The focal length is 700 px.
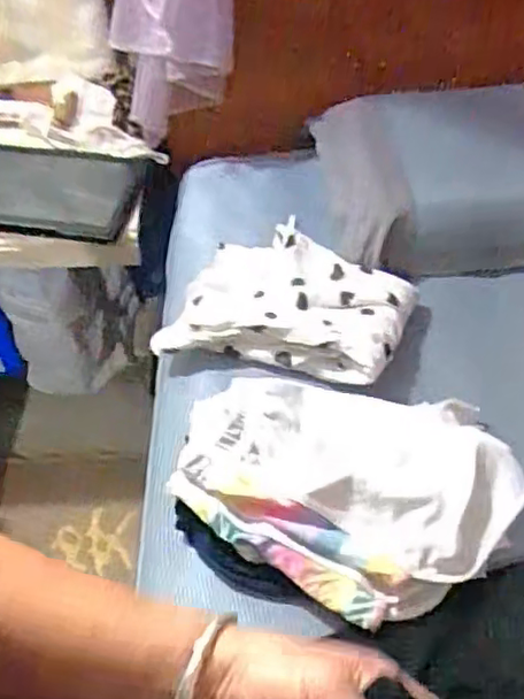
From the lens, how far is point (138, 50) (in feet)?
3.918

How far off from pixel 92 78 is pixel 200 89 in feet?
0.738

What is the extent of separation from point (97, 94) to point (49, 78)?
8.9 cm

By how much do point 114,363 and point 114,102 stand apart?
52.9 centimetres

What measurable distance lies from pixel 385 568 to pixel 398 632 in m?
0.063

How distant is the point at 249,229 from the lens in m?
1.246

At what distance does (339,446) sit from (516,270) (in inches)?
17.24

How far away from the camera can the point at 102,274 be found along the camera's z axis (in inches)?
48.06

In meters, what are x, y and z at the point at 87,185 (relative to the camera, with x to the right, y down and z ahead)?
(-0.314, -0.295, 1.276)

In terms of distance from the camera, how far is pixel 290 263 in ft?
3.170

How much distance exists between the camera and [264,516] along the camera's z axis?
0.682 metres

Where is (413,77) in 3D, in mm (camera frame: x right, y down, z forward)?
(239, -428, 1125)

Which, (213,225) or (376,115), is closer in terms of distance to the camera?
(376,115)

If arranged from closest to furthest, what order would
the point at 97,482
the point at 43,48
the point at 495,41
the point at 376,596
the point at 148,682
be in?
the point at 148,682, the point at 376,596, the point at 495,41, the point at 43,48, the point at 97,482

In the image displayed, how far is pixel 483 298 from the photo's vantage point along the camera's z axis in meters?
0.974

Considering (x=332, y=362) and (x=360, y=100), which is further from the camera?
(x=360, y=100)

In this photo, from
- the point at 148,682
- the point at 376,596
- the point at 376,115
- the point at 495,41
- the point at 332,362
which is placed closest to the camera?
the point at 148,682

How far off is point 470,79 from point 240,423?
0.743m

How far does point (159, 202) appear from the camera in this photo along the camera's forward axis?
1.251 metres

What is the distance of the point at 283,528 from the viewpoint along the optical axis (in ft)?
2.220

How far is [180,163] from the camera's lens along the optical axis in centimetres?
136.6

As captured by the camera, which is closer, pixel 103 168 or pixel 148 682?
pixel 148 682

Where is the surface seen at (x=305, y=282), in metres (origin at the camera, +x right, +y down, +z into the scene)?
(0.058, -0.089, 0.939)
